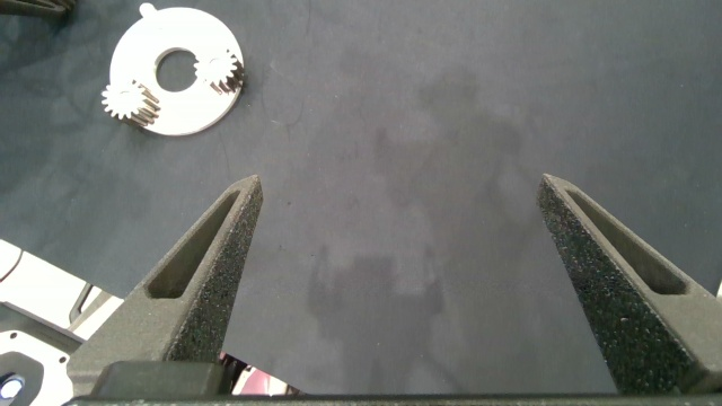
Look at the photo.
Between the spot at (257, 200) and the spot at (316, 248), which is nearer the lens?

Looks like the spot at (257, 200).

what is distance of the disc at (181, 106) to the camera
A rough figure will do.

38 centimetres from the camera.

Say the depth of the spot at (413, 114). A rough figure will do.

Looks like 38 centimetres.

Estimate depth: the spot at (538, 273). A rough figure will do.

About 36 centimetres from the camera.

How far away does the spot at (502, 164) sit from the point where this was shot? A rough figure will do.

It's 37 centimetres away.

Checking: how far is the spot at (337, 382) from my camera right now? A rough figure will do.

I'd estimate 35 centimetres.

